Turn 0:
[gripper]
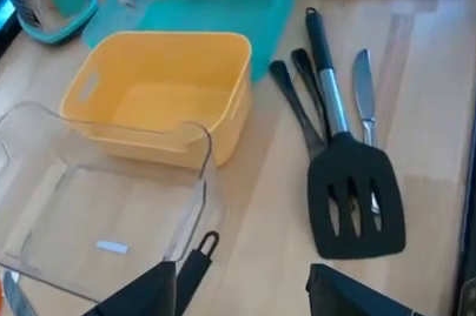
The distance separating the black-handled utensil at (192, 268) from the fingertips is 18.4cm.
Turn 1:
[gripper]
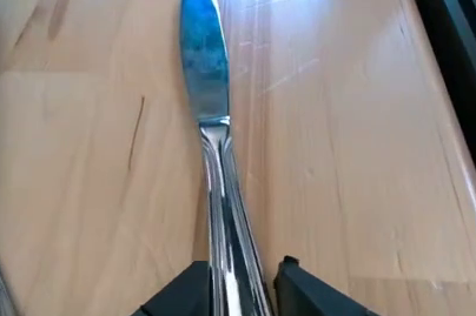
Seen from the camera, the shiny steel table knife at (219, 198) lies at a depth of 11.2cm.
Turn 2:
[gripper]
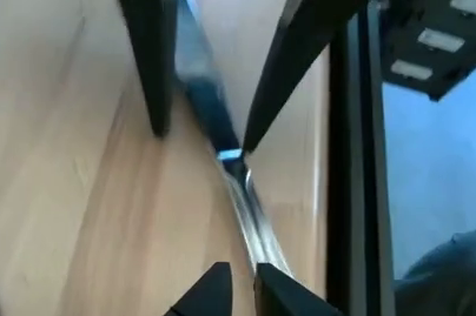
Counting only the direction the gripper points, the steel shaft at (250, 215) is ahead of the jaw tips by 4.7cm.
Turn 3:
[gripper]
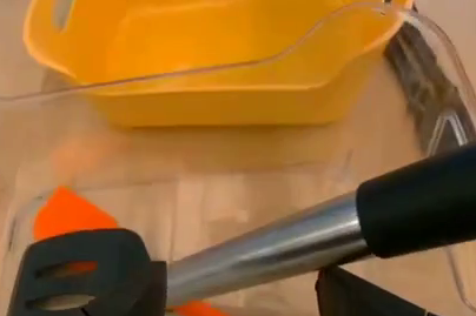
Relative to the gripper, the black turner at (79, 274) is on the left.
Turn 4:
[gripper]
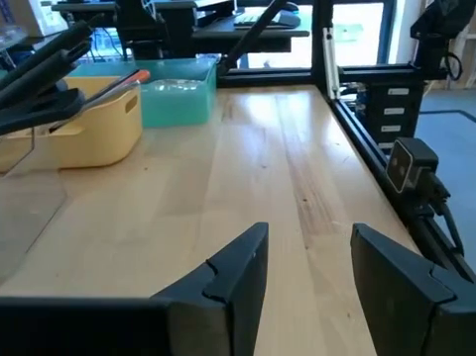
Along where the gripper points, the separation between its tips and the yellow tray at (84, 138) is 27.1cm.
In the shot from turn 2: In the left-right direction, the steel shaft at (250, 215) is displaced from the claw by 0.8cm to the right.
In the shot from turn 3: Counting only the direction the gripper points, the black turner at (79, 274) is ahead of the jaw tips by 9.7cm.
